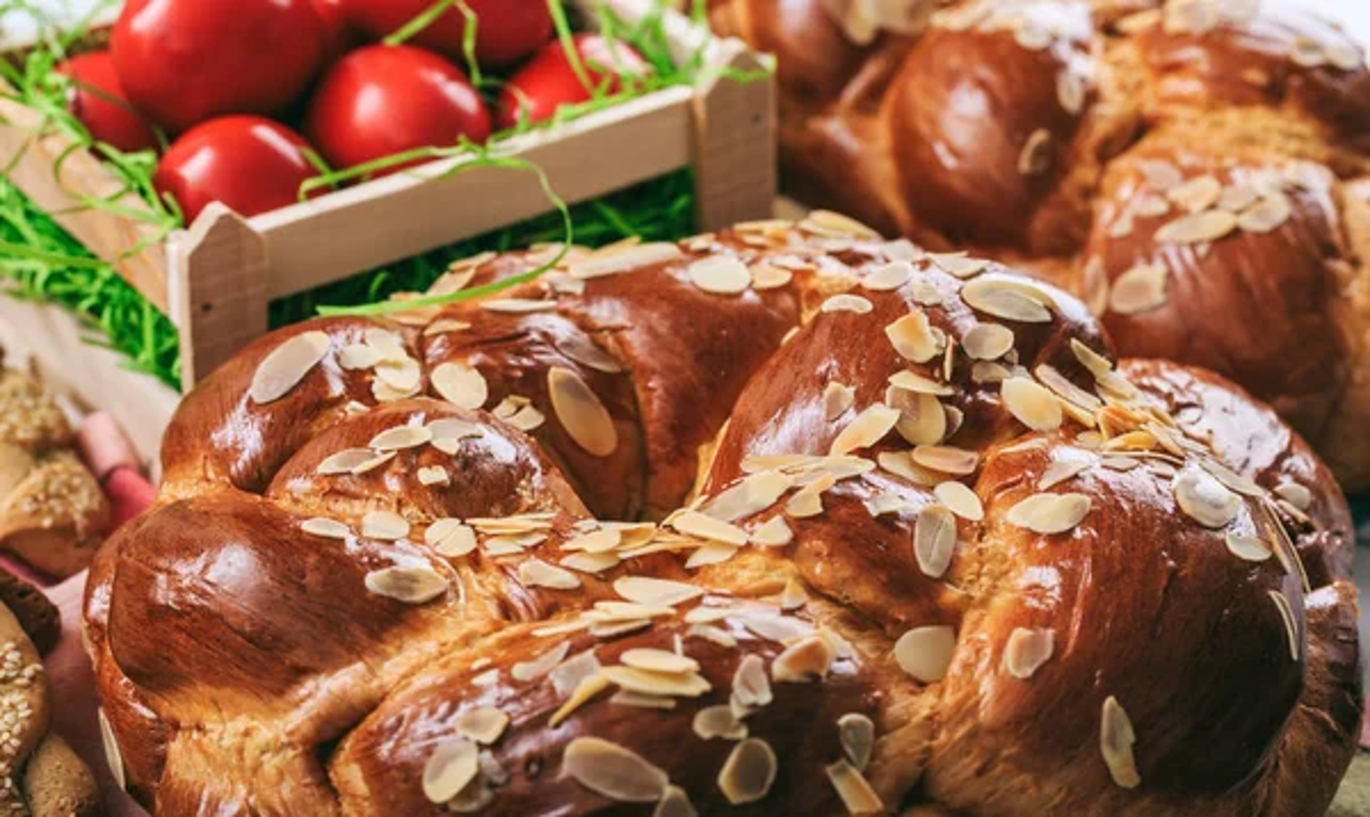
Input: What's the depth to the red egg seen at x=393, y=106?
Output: Estimated at 28.5 in.
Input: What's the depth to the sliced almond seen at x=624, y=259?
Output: Estimated at 25.2 in.
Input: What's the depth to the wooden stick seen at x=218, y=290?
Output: Estimated at 26.9 in.
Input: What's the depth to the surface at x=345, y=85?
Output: Estimated at 29.0 in.
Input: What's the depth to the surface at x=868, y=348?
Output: Estimated at 22.6 in.
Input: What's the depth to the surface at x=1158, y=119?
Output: Estimated at 30.0 in.
